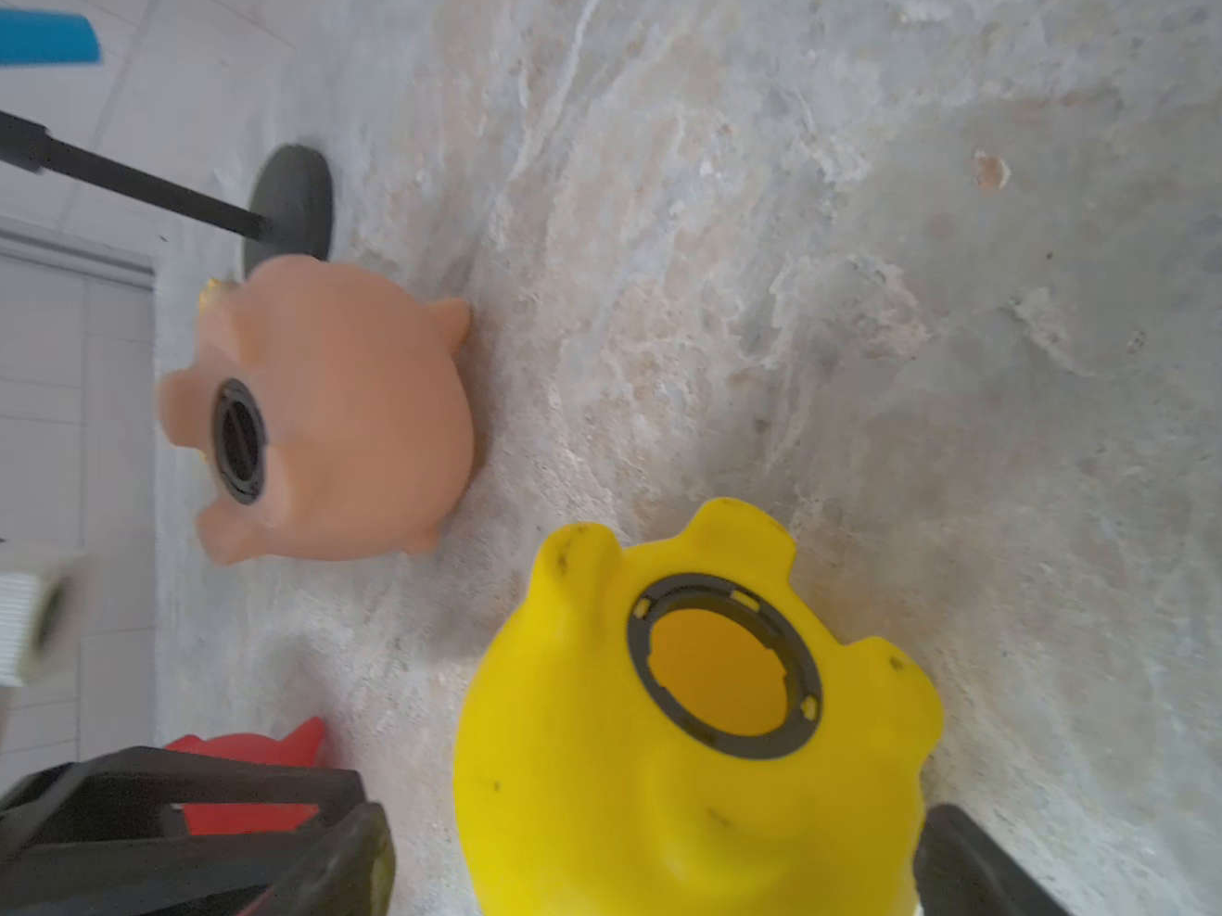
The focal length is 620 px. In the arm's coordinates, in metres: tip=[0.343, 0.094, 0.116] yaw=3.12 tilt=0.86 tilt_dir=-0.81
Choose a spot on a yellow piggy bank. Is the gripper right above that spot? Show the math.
Yellow piggy bank: pixel (617, 803)
Going straight down, the gripper lands at: (656, 832)
Offset right in the picture: about -0.007 m
Offset up in the picture: about 0.002 m
Picture right, in the arm's axes = (cos(yaw), sin(yaw)) = (cos(3.12), sin(3.12)) = (-1.000, 0.022)
Picture up, in the arm's axes = (-sin(yaw), cos(yaw)) = (-0.022, -1.000)
Move = offset right * picture right + offset up * picture up = -0.007 * (-1.000, 0.022) + 0.002 * (-0.022, -1.000) = (0.007, -0.002) m
Target = tip + move = (0.343, 0.094) + (0.007, -0.002) = (0.350, 0.092) m
Distance to move = sqrt(0.007^2 + (-0.002)^2) = 0.007 m
Lined up (within 0.02 m)? 0.007 < 0.02, so yes
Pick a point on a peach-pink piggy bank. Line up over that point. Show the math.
Peach-pink piggy bank: pixel (320, 405)
Going straight down, the gripper lands at: (656, 832)
Offset right in the picture: about -0.168 m
Offset up in the picture: about 0.085 m
Picture right, in the arm's axes = (cos(yaw), sin(yaw)) = (cos(3.12), sin(3.12)) = (-1.000, 0.022)
Picture up, in the arm's axes = (-sin(yaw), cos(yaw)) = (-0.022, -1.000)
Move = offset right * picture right + offset up * picture up = -0.168 * (-1.000, 0.022) + 0.085 * (-0.022, -1.000) = (0.166, -0.089) m
Target = tip + move = (0.343, 0.094) + (0.166, -0.089) = (0.509, 0.005) m
Distance to move = sqrt(0.166^2 + (-0.089)^2) = 0.188 m
Already lined up (within 0.02 m)? 0.188 >= 0.02, so no
